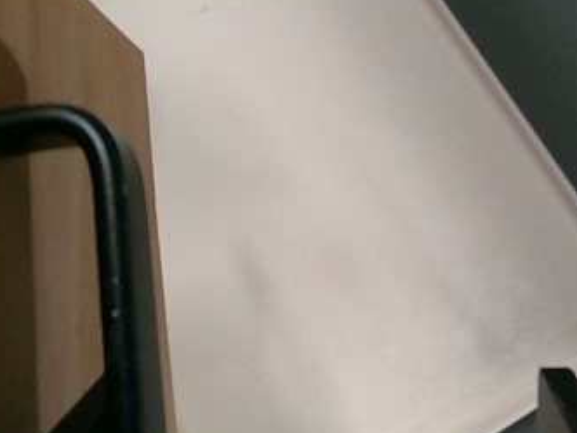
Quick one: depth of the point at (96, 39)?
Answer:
22.6 centimeters
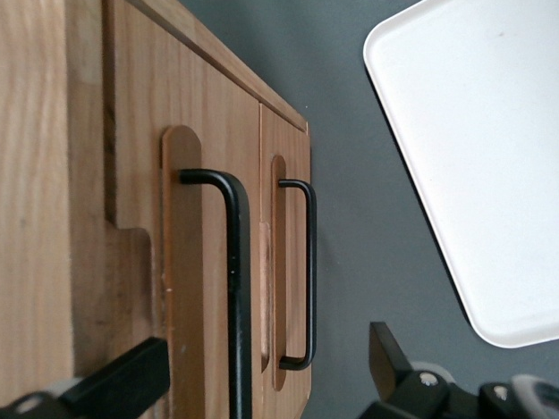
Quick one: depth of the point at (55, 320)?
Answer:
11.2 centimeters
